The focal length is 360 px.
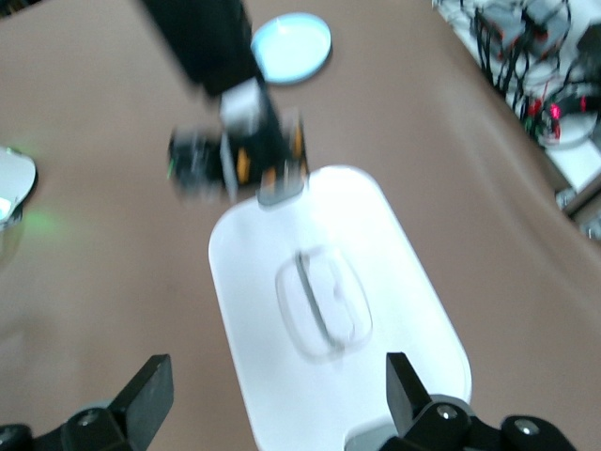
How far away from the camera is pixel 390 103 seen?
2.280 feet

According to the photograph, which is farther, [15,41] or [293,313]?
[15,41]

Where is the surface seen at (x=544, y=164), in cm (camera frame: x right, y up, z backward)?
(39.6, 10.2, -59.0)

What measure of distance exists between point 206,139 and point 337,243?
0.202 meters

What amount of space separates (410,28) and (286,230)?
1.869ft

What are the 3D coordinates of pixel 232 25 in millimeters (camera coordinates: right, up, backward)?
(-58, 166, -298)

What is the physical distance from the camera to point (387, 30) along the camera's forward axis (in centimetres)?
76.8

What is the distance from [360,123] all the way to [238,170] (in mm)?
433

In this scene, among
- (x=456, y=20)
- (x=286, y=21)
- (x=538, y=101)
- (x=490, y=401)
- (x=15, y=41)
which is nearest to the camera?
(x=490, y=401)

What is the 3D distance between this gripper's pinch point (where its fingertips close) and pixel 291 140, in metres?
0.219

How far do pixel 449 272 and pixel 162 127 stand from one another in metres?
0.647

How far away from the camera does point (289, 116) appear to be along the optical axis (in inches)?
28.78

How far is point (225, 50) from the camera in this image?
0.999 ft

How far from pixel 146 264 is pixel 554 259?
0.671 meters

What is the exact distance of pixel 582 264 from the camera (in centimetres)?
51.9

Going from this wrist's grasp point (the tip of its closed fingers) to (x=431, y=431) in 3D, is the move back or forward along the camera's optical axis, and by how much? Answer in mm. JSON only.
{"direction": "back", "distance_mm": 69}

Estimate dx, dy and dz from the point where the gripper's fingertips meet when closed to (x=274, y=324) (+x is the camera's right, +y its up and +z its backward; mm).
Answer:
(-22, -53, -258)

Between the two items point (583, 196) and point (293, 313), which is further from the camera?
point (583, 196)

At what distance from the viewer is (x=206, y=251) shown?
2.138 ft

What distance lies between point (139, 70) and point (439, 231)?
78.8 cm

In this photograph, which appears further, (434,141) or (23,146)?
(23,146)

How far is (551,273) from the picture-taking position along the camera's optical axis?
0.523 metres

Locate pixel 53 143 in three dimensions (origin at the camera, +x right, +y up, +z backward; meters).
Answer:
(-0.580, 0.195, -0.839)

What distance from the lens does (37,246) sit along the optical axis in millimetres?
732

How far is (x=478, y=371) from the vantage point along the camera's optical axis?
1.632ft

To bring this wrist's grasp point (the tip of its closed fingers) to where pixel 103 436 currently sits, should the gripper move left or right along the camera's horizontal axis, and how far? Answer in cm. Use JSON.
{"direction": "left", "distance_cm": 4.1}

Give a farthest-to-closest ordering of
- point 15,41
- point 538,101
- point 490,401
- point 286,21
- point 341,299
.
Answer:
1. point 15,41
2. point 286,21
3. point 538,101
4. point 490,401
5. point 341,299
